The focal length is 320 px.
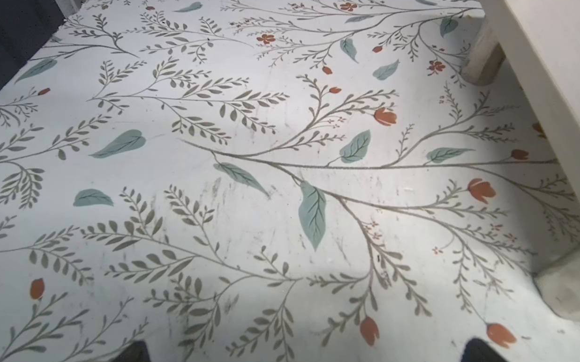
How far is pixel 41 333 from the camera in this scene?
0.14 m

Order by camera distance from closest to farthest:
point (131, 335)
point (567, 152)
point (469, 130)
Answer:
point (567, 152)
point (131, 335)
point (469, 130)

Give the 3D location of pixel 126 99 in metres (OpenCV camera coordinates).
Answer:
(-0.117, -0.055, 0.234)

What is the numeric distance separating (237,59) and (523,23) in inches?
7.57

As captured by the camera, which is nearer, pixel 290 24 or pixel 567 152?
pixel 567 152

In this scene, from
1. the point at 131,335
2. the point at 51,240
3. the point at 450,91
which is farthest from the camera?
the point at 450,91

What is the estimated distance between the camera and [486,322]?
138 mm

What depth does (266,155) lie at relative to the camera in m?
0.20

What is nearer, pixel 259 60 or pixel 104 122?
pixel 104 122

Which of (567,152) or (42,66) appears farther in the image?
(42,66)

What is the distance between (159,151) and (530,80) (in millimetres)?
207

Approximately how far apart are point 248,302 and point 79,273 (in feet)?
0.28

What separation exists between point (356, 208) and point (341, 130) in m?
0.06

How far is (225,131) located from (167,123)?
0.04 meters

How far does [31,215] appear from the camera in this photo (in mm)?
180

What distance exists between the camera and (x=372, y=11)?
0.968ft

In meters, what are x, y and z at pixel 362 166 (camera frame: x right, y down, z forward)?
(0.045, -0.008, 0.191)

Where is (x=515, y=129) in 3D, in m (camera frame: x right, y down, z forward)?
(0.150, -0.032, 0.203)

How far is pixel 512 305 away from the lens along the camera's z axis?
141mm

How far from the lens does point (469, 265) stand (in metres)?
0.15

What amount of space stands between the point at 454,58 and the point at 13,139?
0.32 m

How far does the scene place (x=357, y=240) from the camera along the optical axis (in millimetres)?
163

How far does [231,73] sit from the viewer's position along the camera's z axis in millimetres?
248
